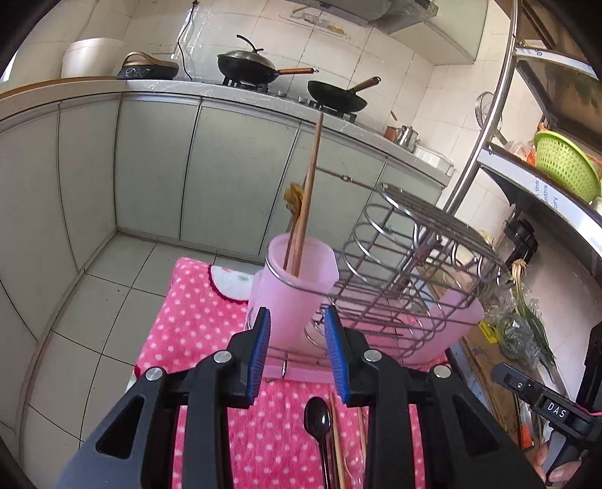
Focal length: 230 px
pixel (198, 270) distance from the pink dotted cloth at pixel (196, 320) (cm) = 8.7
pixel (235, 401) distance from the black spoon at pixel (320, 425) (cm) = 21.7
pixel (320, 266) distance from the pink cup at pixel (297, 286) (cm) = 3.6
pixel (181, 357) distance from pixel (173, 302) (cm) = 8.2
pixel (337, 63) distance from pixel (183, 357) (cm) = 156.1
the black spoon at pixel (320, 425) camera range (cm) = 21.5
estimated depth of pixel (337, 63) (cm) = 104.1
